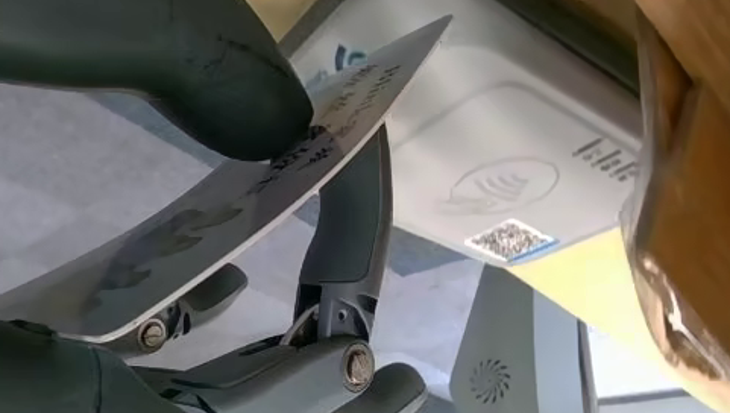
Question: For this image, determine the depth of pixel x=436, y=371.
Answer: 121.8 in

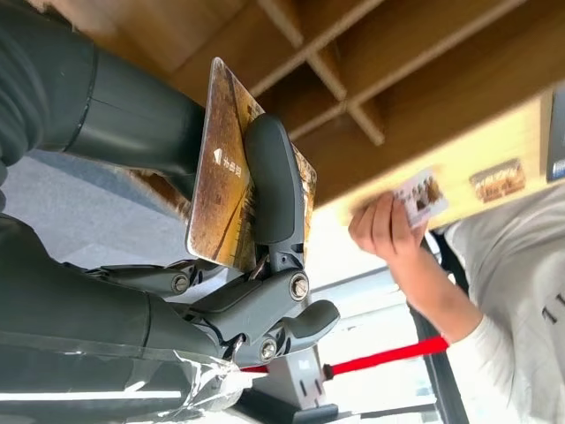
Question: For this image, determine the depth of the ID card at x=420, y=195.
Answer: 18.1 in

